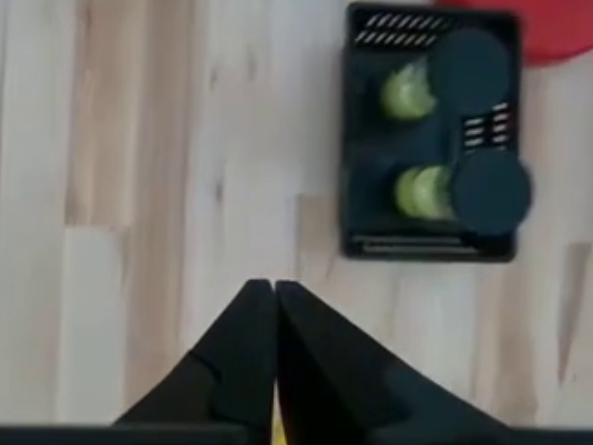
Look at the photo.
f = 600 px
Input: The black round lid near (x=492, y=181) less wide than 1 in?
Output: No.
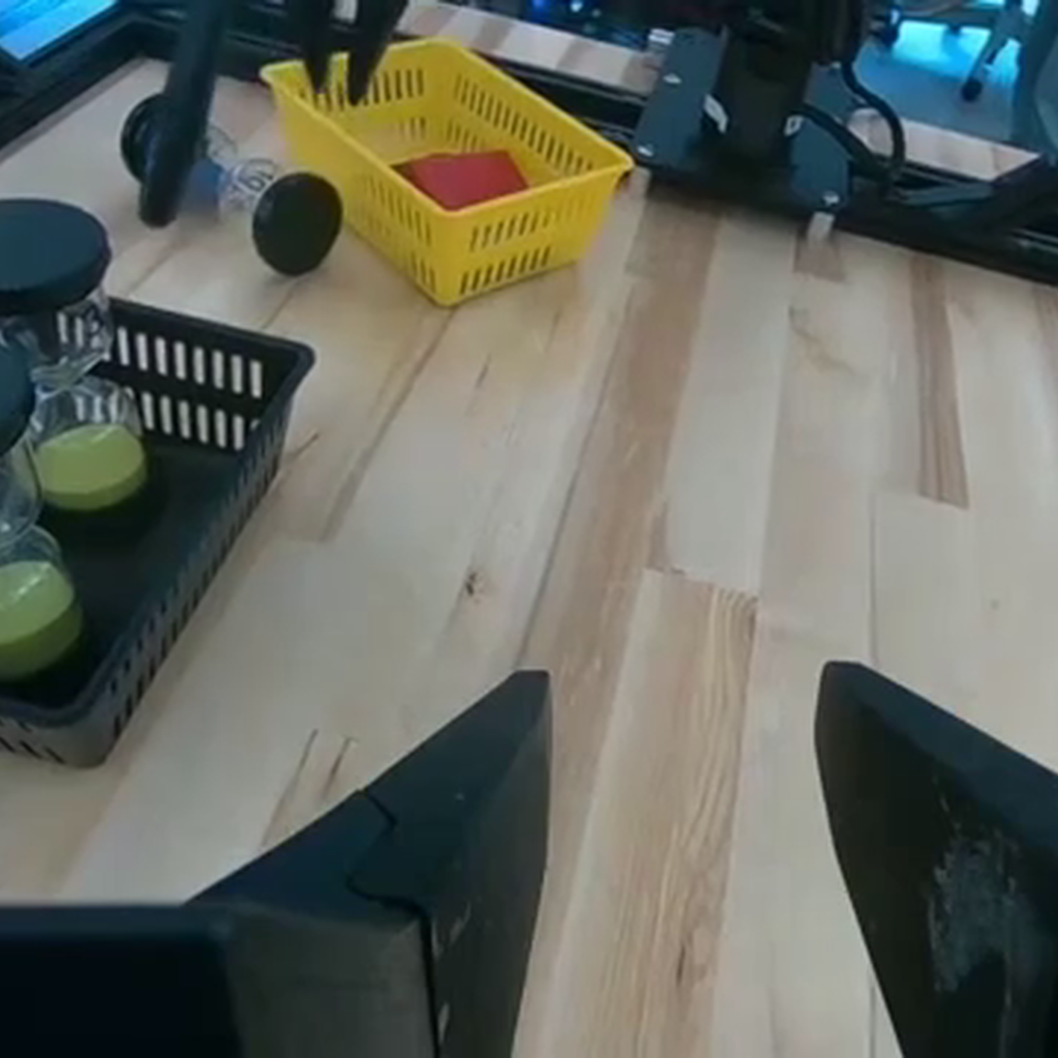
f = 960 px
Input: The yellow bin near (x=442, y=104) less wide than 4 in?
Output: No.
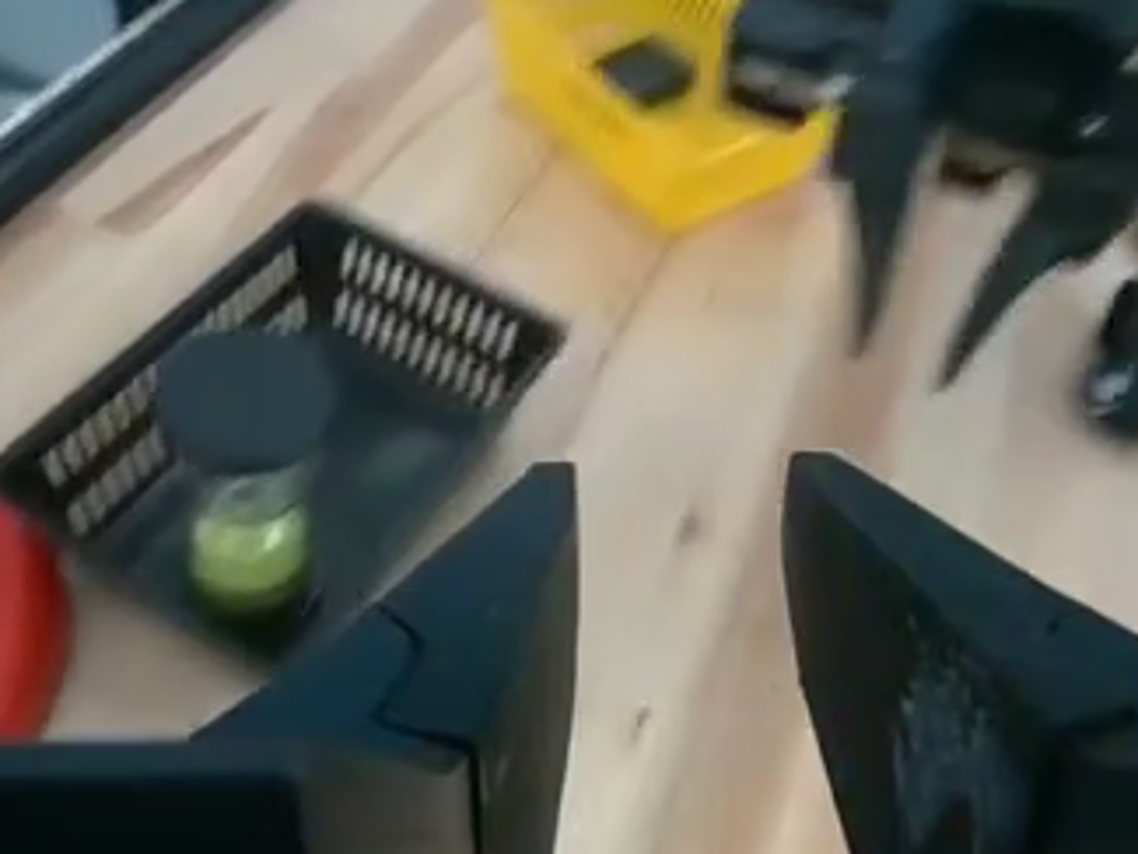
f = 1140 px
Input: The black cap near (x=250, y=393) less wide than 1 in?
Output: No.
